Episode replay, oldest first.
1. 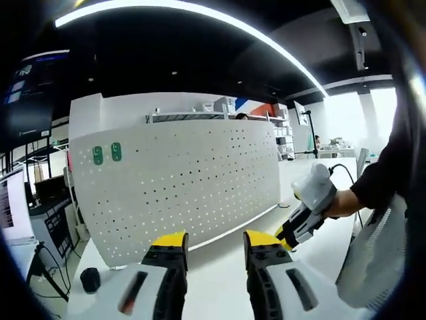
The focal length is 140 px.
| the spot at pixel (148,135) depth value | 0.31 m |
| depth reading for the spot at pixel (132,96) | 2.36 m |
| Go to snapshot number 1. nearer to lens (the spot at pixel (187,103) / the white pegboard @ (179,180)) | The white pegboard @ (179,180) |
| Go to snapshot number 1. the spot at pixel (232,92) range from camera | 3.45 m |
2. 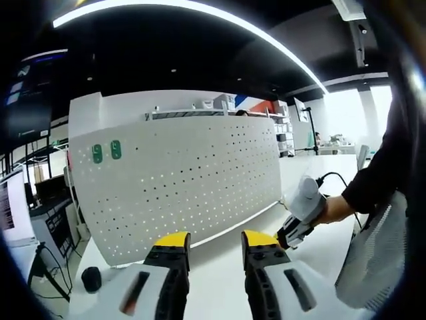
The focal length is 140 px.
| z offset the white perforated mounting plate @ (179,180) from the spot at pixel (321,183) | 0.15 m |
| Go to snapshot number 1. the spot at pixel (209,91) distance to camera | 3.18 m |
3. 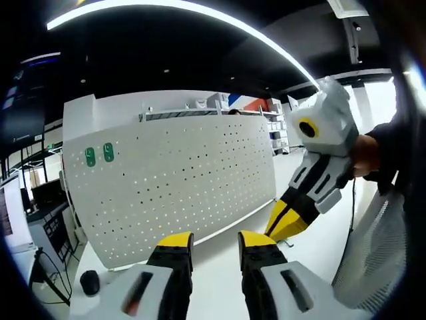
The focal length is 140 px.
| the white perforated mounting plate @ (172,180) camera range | 0.35 m |
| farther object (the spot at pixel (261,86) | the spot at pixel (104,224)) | The spot at pixel (261,86) |
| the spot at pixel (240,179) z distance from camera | 0.47 m |
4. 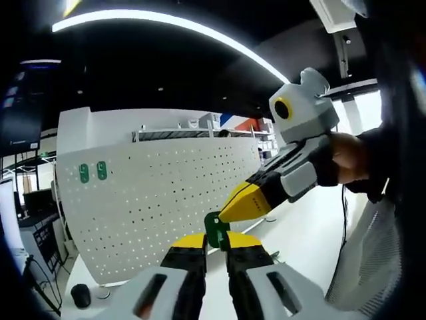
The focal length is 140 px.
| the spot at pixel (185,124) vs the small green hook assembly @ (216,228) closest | The small green hook assembly @ (216,228) |
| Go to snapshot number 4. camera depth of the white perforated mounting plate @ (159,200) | 0.33 m |
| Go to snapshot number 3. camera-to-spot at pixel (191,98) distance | 3.06 m |
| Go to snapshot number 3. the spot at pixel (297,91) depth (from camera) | 4.43 m |
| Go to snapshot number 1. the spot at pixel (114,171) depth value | 0.27 m |
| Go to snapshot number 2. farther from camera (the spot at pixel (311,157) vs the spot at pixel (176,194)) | The spot at pixel (311,157) |
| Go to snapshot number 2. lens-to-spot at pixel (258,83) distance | 3.31 m |
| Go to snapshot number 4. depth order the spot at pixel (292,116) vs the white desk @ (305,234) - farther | The white desk @ (305,234) |
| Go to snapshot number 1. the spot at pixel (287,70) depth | 2.69 m |
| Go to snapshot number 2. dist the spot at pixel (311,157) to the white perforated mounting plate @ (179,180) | 1.75 m |
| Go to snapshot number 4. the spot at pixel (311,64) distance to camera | 2.20 m |
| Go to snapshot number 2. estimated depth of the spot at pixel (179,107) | 2.88 m |
